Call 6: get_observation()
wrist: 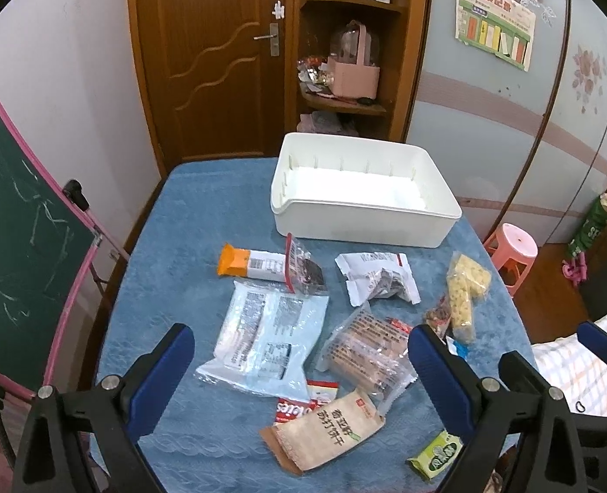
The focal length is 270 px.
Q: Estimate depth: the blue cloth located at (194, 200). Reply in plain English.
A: The depth of the blue cloth located at (194, 200) is 508 millimeters.
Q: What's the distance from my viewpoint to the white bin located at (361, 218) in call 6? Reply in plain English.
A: Looking through the camera, the white bin located at (361, 218) in call 6 is about 398 millimeters away.
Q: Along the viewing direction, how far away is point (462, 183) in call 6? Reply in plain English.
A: The distance from the camera to point (462, 183) in call 6 is 1051 millimeters.
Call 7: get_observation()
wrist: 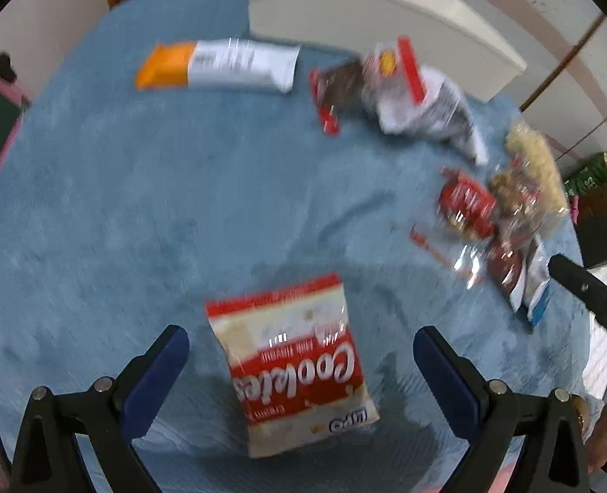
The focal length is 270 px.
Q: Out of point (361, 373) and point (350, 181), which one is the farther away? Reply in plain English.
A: Of the pair point (361, 373) and point (350, 181), the one farther out is point (350, 181).
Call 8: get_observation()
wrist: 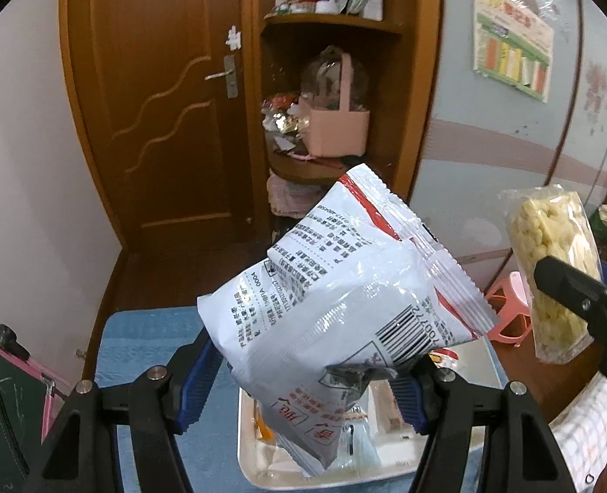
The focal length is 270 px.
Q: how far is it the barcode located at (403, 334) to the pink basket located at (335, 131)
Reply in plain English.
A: In the real scene, the barcode located at (403, 334) and the pink basket located at (335, 131) are separated by 725 millimeters, point to point.
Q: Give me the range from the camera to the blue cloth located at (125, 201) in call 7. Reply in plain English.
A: The blue cloth located at (125, 201) in call 7 is at a depth of 136 millimeters.
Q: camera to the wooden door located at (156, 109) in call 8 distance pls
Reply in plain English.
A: The wooden door located at (156, 109) in call 8 sits 938 millimeters from the camera.
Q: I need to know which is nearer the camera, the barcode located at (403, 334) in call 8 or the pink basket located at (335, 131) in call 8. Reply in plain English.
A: From the camera's viewpoint, the closer of the barcode located at (403, 334) in call 8 and the pink basket located at (335, 131) in call 8 is the barcode.
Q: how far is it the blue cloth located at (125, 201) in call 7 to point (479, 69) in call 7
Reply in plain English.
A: The actual distance between the blue cloth located at (125, 201) in call 7 and point (479, 69) in call 7 is close to 350 millimeters.
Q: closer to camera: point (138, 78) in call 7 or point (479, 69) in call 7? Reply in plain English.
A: Weighing point (138, 78) in call 7 against point (479, 69) in call 7 for camera distance, the nearer is point (138, 78) in call 7.
